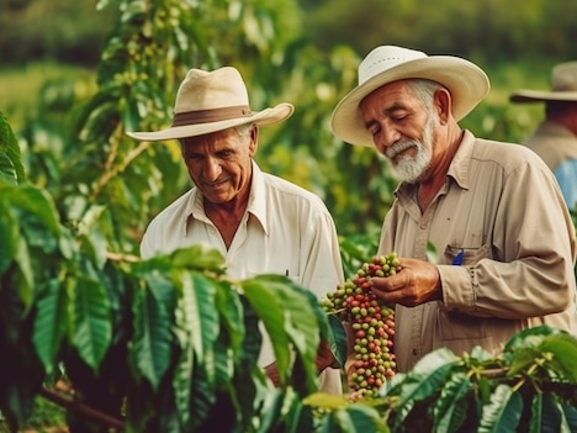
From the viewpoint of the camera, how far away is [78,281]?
7.50 feet

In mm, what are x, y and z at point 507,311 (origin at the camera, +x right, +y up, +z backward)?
(568, -246, -3109)

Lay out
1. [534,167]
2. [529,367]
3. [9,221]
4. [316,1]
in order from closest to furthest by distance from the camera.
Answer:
[9,221], [529,367], [534,167], [316,1]

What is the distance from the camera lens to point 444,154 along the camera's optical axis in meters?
3.39

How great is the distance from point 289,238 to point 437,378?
92cm

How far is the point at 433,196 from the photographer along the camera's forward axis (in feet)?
11.2

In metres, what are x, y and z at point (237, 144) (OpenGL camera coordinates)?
(-0.15, 0.20, -3.39)

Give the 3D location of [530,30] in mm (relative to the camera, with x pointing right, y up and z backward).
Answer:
(4027, 3095, -19922)

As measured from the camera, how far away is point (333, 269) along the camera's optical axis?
3360 mm

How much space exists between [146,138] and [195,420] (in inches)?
52.4

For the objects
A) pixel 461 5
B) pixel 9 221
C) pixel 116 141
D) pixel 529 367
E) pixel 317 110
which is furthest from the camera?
pixel 461 5

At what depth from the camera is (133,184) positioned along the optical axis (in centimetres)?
577

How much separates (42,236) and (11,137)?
108cm

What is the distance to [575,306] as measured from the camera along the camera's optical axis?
134 inches

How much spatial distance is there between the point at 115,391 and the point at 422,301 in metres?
0.92

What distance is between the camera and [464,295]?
3079 mm

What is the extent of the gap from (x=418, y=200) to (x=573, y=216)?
1.50 m

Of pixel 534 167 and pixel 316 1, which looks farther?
pixel 316 1

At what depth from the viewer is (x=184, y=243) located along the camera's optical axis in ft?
11.3

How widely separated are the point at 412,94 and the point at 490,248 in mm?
503

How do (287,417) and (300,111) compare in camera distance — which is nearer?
(287,417)

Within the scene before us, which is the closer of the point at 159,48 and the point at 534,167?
the point at 534,167

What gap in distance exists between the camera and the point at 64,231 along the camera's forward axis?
91.0 inches
